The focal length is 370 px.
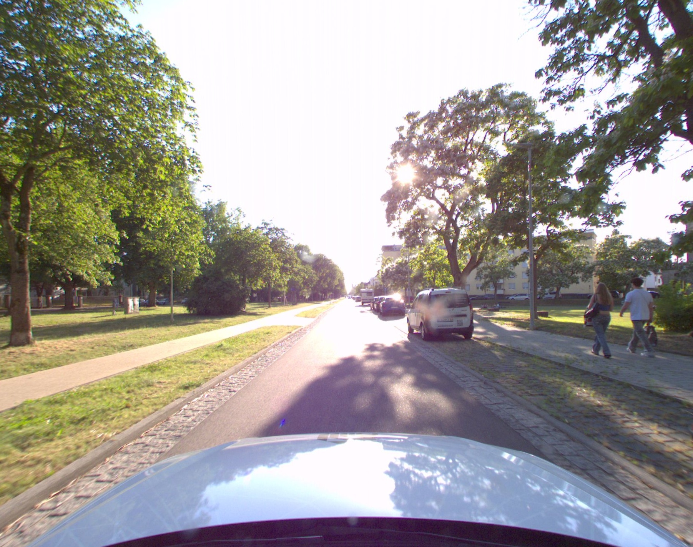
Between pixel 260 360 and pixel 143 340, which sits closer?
pixel 260 360

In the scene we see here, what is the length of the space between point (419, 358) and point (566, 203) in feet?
29.1

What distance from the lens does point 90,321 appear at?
825 inches

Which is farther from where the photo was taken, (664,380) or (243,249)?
(243,249)

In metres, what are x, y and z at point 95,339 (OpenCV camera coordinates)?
(-7.70, 2.01, 11.24)

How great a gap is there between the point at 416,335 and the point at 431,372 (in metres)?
7.46

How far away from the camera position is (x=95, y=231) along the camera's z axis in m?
12.4

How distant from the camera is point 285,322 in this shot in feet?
75.7

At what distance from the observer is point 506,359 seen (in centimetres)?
854

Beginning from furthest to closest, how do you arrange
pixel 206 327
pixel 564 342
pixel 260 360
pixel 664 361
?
pixel 206 327
pixel 564 342
pixel 260 360
pixel 664 361

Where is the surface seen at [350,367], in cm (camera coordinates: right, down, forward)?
(9, 197, 780)

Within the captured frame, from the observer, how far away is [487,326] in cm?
1636

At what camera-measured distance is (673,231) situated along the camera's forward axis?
8.36m

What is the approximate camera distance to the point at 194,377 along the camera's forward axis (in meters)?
6.79

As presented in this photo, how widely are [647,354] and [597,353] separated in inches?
34.8

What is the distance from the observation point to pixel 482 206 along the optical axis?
23.5 m

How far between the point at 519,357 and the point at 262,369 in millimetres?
5910

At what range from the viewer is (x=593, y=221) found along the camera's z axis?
578 inches

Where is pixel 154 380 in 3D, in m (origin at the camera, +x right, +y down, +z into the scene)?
(-3.33, 1.83, 6.33)

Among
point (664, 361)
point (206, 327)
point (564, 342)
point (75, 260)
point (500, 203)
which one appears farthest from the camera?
point (75, 260)

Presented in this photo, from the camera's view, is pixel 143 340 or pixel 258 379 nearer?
pixel 258 379

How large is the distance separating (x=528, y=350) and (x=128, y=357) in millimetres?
9918

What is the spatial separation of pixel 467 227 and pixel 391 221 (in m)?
6.43
